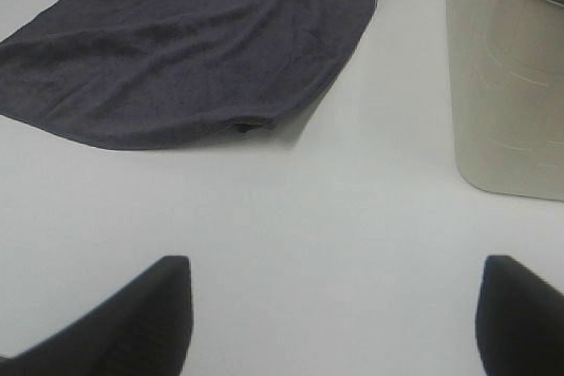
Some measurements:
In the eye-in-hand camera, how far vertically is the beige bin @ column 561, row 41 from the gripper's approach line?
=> 2.2cm up.
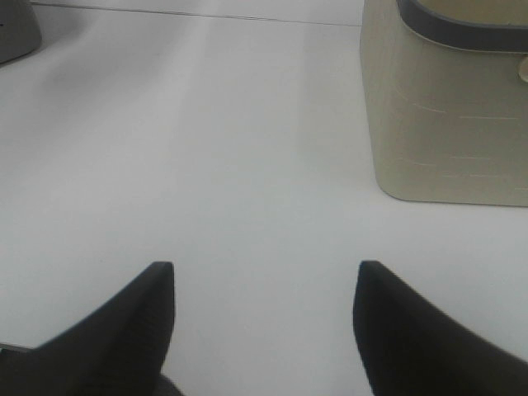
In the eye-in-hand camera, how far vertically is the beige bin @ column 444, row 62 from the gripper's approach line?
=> 4.7cm up.
